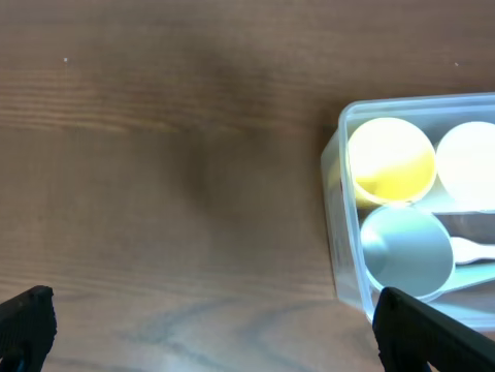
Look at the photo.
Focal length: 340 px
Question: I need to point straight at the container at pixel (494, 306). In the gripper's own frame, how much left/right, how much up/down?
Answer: right by 292 millimetres, down by 188 millimetres

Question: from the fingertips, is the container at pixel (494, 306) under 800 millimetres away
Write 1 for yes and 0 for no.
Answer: 1

